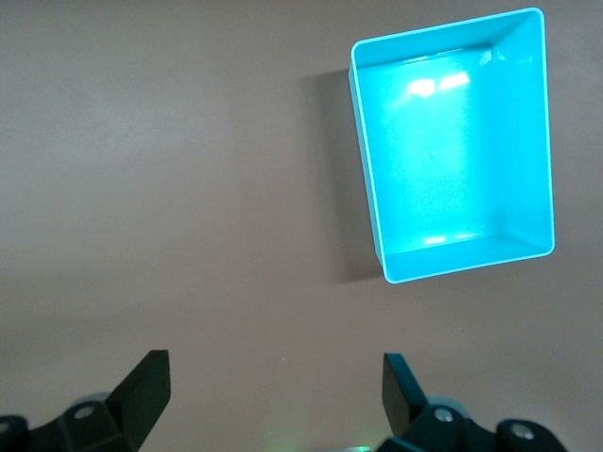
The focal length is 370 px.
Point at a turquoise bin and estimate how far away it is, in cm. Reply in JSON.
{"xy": [450, 103], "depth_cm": 56.5}
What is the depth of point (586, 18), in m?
0.55
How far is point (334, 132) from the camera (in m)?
0.57
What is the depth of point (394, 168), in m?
0.58
